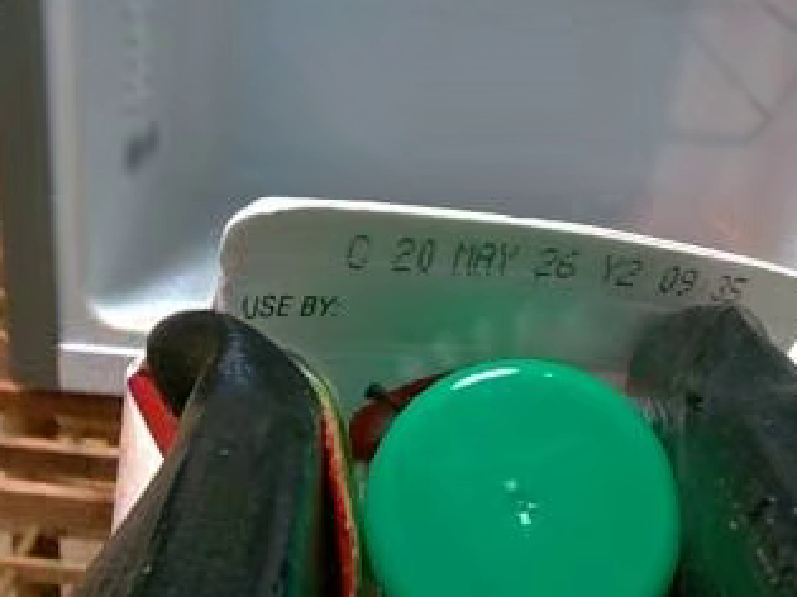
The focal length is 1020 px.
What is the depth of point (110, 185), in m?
0.436
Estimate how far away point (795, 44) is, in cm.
53.2
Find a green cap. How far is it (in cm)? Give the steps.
Position in the image: (519, 529)
Edges: (384, 595), (665, 455)
Size in the image = √((665 − 384)² + (595 − 455)²) = 314 px
Real size ≈ 2.6 cm
Depth = focal length × real size / size in the image = 1020 × 2.6 / 314 = 8.4 cm
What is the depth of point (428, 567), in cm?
8.1
